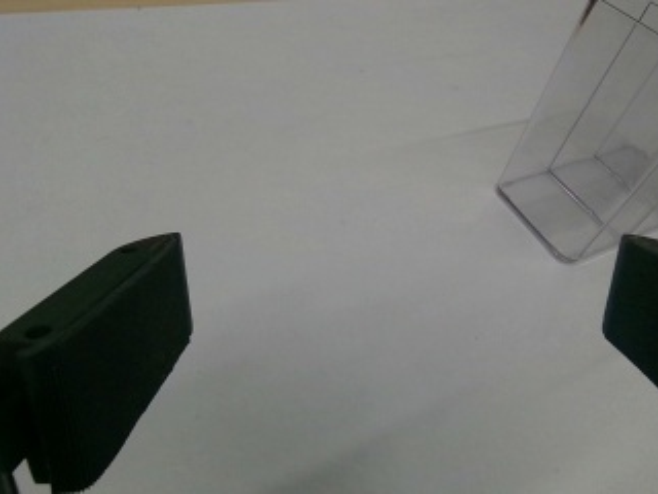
How far would I have to move to get from the spot at pixel (77,245) to the spot at pixel (19,182) in a straight line, in centimetres? Say it as you would aloud.
=> five centimetres
closest to cam between the spot at pixel (58,66) and the spot at pixel (77,245)?
=> the spot at pixel (77,245)
Please verify whether the lens is less than 10 centimetres from the spot at pixel (626,157).
=> no
Report the depth value at the spot at pixel (313,56). Give it in centimetres. Say it as you would aloud.
=> thirty-one centimetres
Depth ordering question: the spot at pixel (19,182) in front of the spot at pixel (628,103) relative to the camera?
=> no
Is the spot at pixel (636,178) less than 40 centimetres from the camera?
=> yes
